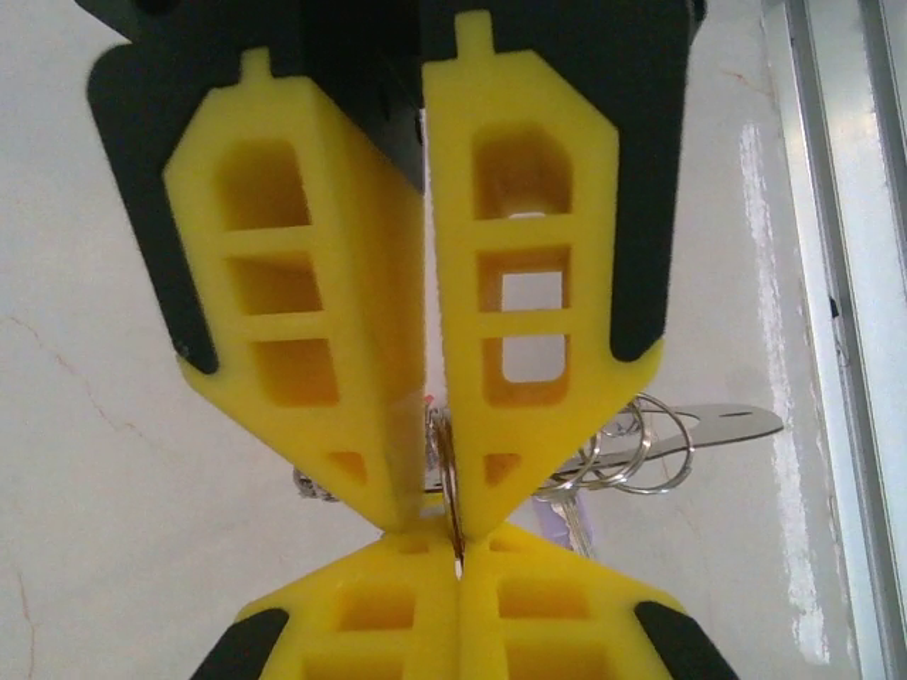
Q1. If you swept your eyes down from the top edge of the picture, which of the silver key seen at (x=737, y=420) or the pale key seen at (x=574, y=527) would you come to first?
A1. the silver key

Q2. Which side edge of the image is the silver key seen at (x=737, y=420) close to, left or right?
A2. right

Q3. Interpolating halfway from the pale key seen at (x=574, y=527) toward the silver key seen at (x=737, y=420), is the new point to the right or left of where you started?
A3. right

